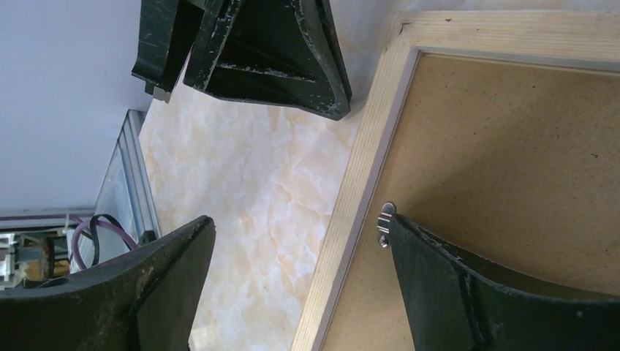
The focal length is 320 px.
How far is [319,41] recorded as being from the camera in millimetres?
131

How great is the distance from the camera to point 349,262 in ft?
0.56

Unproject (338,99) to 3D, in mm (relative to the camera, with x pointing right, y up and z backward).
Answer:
(15, 41, -167)

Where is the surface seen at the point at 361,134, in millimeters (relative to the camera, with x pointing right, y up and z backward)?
(25, 22, -157)

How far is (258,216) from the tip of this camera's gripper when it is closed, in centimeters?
10.9

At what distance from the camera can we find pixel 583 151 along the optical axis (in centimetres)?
10.4

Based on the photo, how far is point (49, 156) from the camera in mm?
507

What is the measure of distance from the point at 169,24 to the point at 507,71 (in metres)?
0.12

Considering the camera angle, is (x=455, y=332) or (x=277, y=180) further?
(x=277, y=180)

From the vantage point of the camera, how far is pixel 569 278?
0.11 meters

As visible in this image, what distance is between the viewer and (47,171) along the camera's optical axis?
20.73 inches

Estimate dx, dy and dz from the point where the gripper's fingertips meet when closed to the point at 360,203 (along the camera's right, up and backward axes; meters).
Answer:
(0.029, 0.008, -0.009)

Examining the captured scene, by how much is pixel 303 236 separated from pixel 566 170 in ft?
0.48

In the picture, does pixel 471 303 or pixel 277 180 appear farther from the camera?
pixel 277 180

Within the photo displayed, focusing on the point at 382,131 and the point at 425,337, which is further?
the point at 382,131

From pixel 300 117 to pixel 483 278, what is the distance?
163 mm

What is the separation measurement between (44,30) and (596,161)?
1.681ft

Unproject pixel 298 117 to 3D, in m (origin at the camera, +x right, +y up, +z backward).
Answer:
(-0.008, 0.042, -0.219)

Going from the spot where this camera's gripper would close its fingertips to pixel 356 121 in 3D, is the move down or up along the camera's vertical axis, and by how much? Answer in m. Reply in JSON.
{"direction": "up", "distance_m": 0.053}

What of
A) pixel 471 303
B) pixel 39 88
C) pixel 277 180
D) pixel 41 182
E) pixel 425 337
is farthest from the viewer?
pixel 41 182

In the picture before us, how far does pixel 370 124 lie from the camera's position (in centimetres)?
15.3

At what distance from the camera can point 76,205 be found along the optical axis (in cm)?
61.8

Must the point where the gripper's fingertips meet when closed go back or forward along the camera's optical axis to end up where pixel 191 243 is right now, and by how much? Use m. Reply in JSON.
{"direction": "back", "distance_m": 0.032}

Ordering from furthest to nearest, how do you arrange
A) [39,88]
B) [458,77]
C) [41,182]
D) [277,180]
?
[41,182] > [39,88] > [277,180] > [458,77]

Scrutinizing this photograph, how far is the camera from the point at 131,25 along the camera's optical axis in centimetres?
40.1

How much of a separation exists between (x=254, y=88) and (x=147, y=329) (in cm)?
11.6
